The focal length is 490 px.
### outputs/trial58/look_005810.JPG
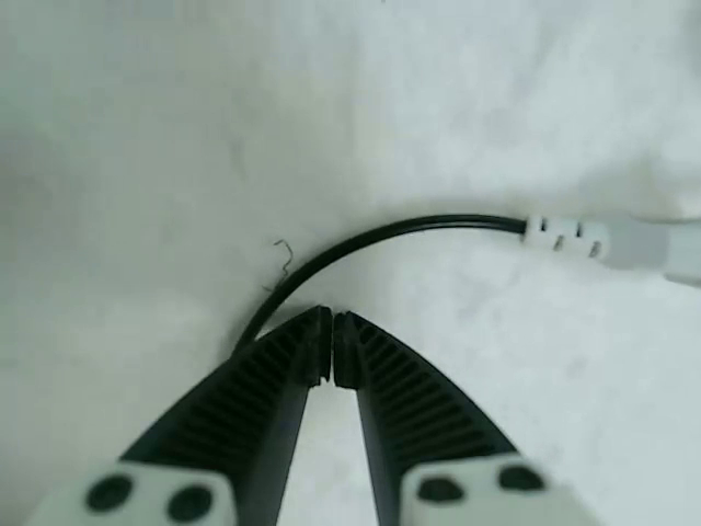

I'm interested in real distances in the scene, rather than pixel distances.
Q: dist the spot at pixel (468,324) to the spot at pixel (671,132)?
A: approx. 8.0 cm
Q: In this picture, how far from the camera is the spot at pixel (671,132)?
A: approx. 14.1 cm
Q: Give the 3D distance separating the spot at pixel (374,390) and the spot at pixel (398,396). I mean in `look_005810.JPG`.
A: approx. 0.5 cm
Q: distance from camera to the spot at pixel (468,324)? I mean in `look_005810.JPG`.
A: approx. 15.5 cm
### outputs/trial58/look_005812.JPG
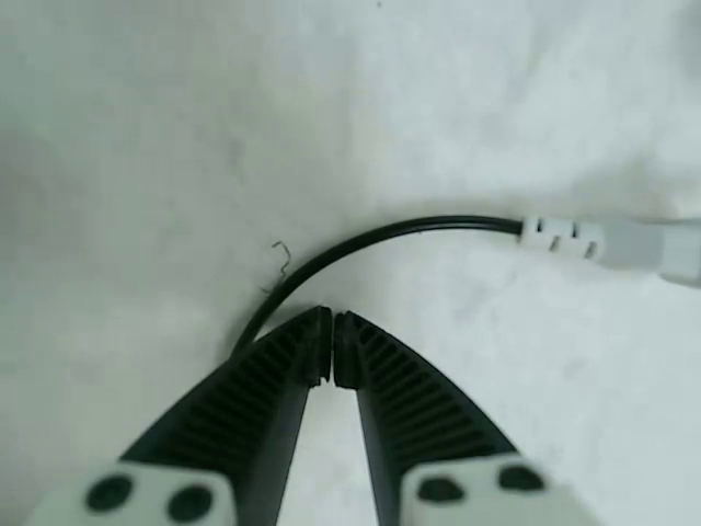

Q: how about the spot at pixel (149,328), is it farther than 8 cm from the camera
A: yes
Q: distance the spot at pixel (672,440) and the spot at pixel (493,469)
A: approx. 12.8 cm
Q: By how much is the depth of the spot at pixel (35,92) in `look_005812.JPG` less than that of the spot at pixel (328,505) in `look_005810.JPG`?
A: 4.2 cm
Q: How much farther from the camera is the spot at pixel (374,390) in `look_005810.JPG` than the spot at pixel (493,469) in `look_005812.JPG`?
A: 2.1 cm
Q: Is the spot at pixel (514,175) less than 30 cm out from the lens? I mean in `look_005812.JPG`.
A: yes
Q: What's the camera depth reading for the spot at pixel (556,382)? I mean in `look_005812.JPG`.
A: approx. 16.0 cm
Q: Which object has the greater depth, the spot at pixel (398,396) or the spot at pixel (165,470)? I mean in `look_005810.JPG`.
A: the spot at pixel (398,396)
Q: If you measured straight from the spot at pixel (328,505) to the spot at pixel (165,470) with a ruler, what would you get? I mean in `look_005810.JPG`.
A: approx. 10.4 cm
